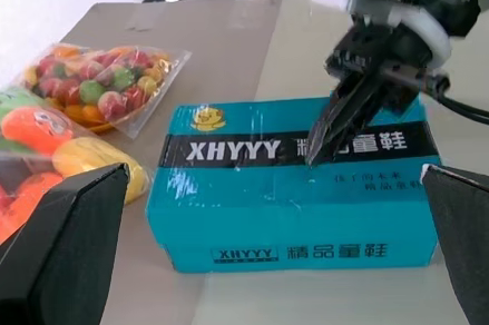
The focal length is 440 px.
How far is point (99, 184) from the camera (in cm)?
8.6
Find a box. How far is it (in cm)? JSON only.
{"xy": [238, 204], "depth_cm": 29.8}
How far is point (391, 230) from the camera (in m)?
0.301
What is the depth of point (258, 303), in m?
0.337
